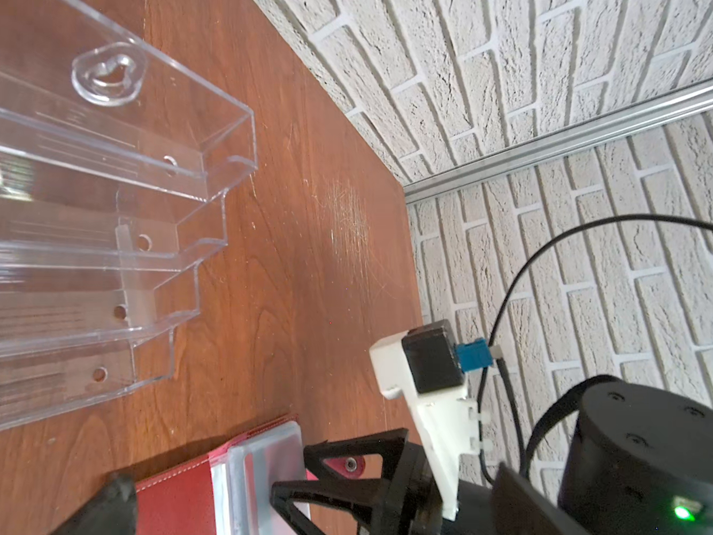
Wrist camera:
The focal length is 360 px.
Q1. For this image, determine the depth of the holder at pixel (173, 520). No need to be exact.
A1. That's 17 cm.

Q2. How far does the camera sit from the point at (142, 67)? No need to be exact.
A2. It's roughly 11 cm from the lens.

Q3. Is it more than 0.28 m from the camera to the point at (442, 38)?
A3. yes

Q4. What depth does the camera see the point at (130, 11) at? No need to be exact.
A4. Roughly 22 cm.

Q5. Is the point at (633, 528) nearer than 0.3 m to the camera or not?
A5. yes

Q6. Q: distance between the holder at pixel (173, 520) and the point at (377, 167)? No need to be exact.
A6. approx 57 cm

